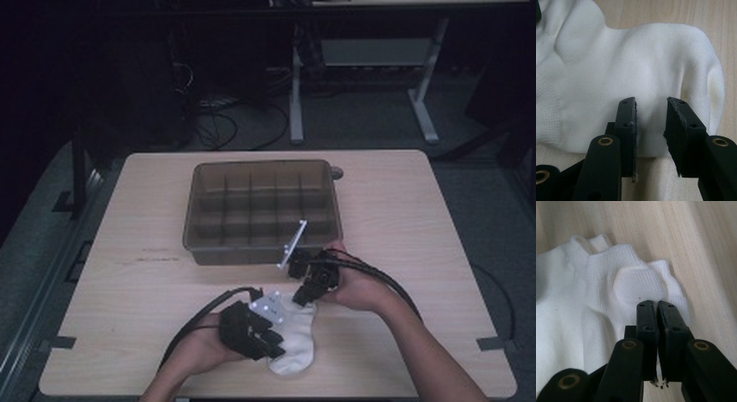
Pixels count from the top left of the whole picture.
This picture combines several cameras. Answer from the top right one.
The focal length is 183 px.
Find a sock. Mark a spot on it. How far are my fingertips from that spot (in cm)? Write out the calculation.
Where the fingertips would meet: pixel (651, 112), depth ≈ 11.4 cm
Sock: pixel (625, 63), depth ≈ 11.7 cm
Ahead = object depth - fingertip depth = 11.7 - 11.4 = 0.3 cm
Right of the fingertips ≈ -1.6 cm
Down from the fingertips ≈ -3.2 cm
Straight-line distance = sqrt(ahead^2 + right^2 + down^2) = sqrt(0.3^2 + (-1.6)^2 + (-3.2)^2) = 3.6 cm
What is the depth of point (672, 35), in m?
0.12
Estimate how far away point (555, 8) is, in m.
0.12
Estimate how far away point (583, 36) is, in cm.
11.4
